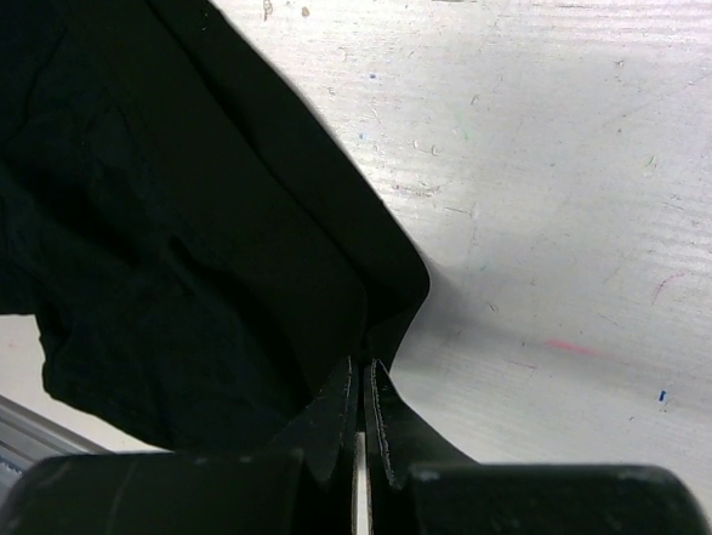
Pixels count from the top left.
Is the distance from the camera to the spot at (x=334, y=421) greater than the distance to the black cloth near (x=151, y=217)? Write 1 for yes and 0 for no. 0
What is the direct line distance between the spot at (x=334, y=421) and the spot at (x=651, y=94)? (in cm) Estimated: 11.9 cm.
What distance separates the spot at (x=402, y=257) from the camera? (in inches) I'd say 6.8 in.
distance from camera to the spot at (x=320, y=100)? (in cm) The camera is 16.8 cm from the spot at (x=320, y=100).
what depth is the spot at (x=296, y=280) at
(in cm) That's 18.1 cm.
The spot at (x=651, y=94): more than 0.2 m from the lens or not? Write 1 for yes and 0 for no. 0
